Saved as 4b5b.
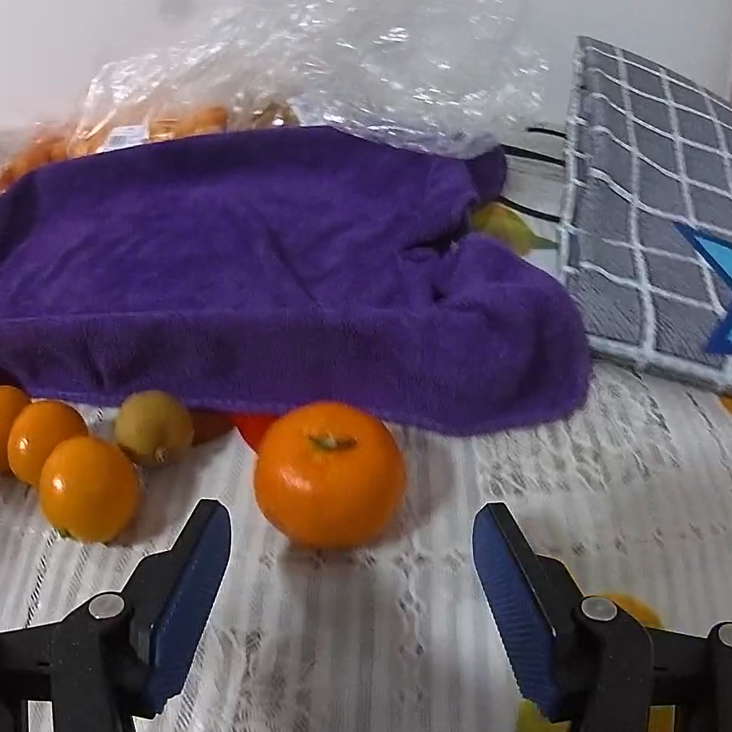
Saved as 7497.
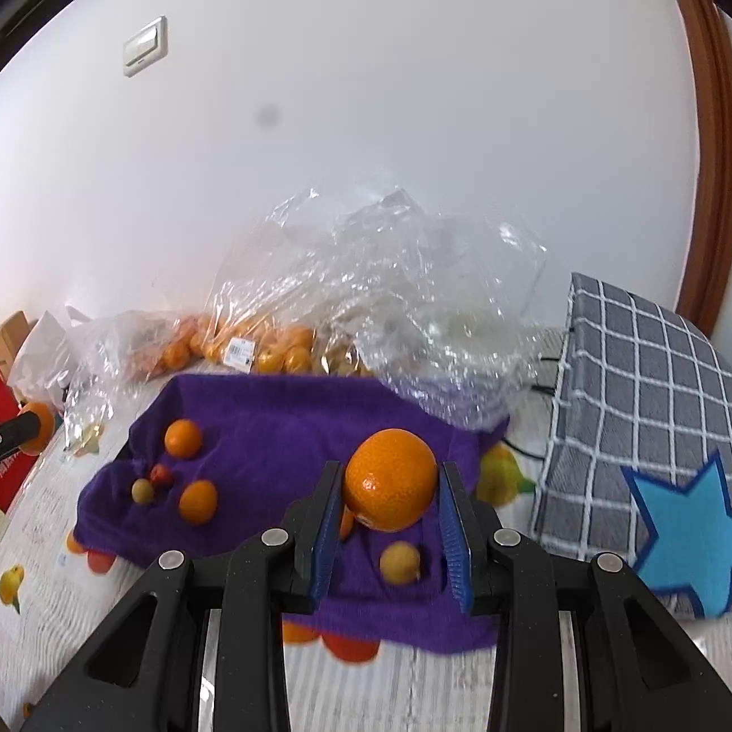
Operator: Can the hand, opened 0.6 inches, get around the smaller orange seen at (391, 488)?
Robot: No.
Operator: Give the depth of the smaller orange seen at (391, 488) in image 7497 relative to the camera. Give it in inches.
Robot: Approximately 4.1 inches.
